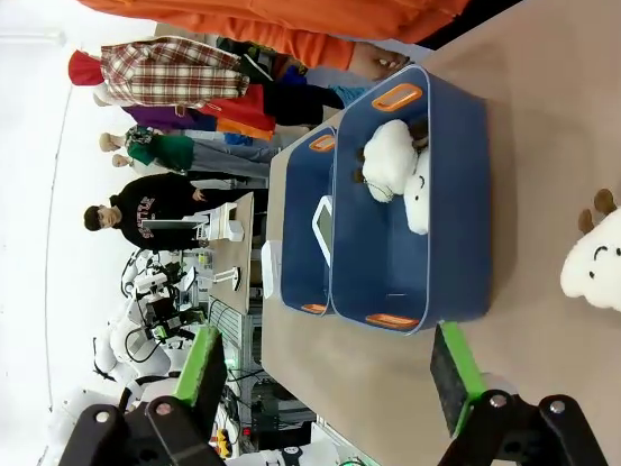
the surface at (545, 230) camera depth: 0.337 meters
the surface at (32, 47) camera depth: 4.029 meters
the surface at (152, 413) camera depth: 0.091 meters
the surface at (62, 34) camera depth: 3.903 meters
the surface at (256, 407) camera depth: 2.096 meters
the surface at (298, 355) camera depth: 0.861 meters
